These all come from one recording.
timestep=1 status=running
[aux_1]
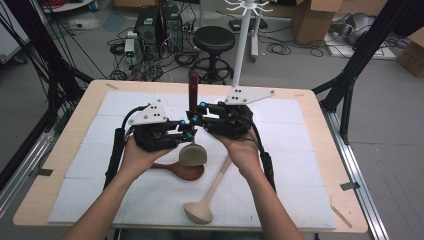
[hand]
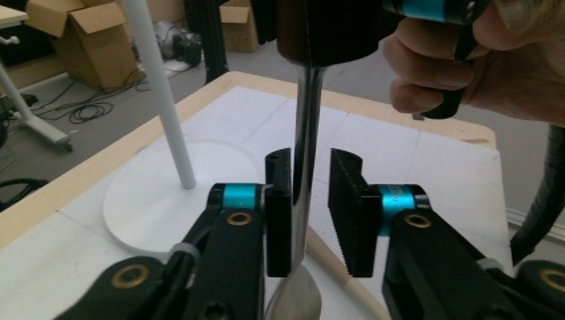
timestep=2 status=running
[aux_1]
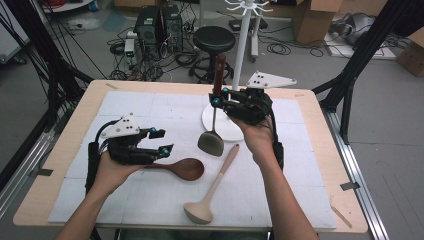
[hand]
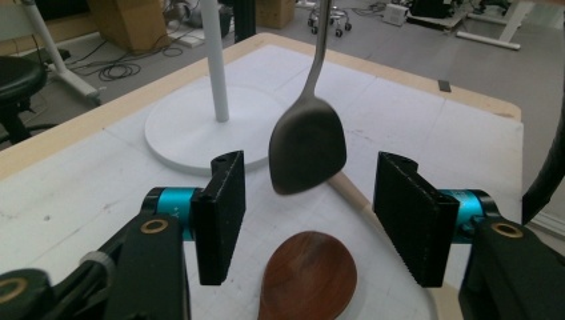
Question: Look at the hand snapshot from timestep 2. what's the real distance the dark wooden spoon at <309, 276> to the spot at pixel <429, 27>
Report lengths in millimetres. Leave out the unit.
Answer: 3235

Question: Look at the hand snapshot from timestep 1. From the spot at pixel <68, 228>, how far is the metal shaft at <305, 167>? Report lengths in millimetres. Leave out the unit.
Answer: 367

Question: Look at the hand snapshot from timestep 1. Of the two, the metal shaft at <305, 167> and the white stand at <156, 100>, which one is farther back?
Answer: white stand

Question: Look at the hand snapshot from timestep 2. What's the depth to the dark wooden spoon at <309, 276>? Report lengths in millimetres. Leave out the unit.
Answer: 250

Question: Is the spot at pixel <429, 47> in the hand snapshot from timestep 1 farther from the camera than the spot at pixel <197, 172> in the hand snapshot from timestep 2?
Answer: No.

